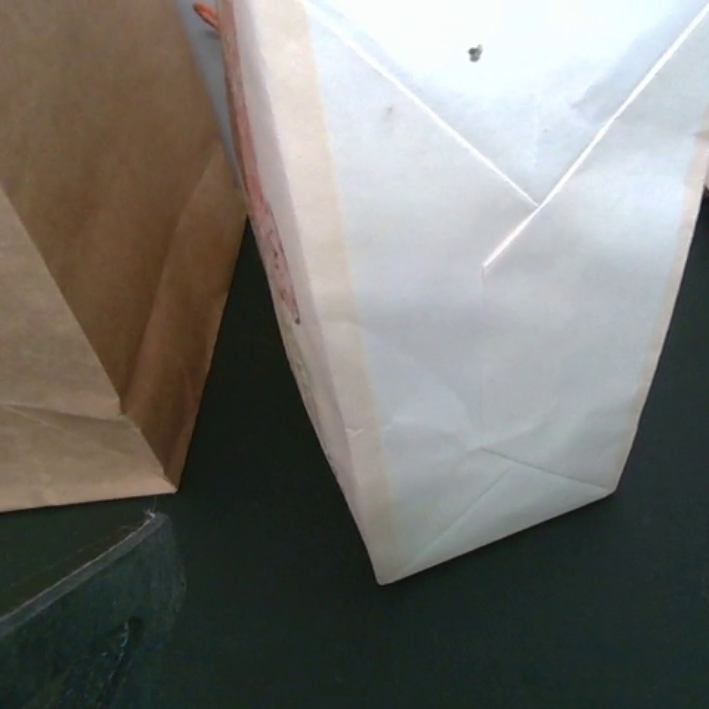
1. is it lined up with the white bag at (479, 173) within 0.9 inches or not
no
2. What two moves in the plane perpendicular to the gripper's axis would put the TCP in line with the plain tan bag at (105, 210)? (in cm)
Aligning the claw with the plain tan bag at (105, 210) in the end effector's frame takes 13.6 centimetres left and 2.6 centimetres up.
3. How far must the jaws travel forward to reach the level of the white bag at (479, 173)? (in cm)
Along the gripper's pointing direction, the white bag at (479, 173) lies ahead of the fingertips by 6.2 centimetres.
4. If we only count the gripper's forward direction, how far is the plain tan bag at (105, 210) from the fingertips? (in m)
To be level with the plain tan bag at (105, 210), the gripper must still advance 0.156 metres.
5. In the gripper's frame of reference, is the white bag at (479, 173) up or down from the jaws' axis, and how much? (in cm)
The up/down offset of the white bag at (479, 173) from the tool axis, in the tool frame, is 5.3 centimetres up.
